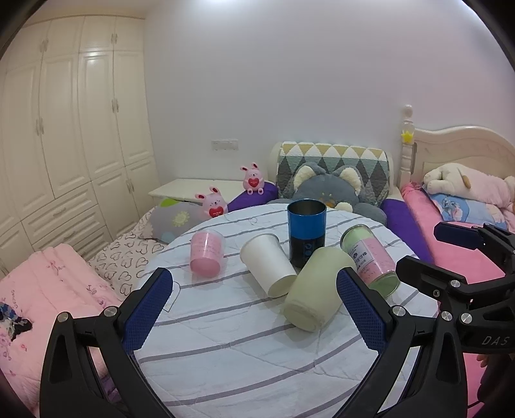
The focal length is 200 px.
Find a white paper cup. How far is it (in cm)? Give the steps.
Position in the image: (265, 258)
Opposite edges: (254, 276), (284, 254)
Apparent span = √((284 - 254)² + (276 - 254)²) = 37 px
Real span ≈ 5.7 cm
Distance = focal length × real span / apparent span = 200 × 5.7 / 37 = 30.8 cm
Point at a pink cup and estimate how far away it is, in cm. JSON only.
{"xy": [206, 254], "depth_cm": 31.3}
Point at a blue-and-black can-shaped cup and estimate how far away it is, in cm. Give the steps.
Position in the image: (301, 241)
Opposite edges: (289, 234), (325, 232)
Apparent span = √((325 - 289)² + (234 - 232)²) = 36 px
Real span ≈ 5.9 cm
Distance = focal length × real span / apparent span = 200 × 5.9 / 36 = 32.8 cm
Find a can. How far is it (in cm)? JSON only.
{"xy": [358, 241], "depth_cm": 28.9}
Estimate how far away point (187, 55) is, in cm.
123.0
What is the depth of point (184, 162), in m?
1.75
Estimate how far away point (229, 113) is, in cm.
134.2
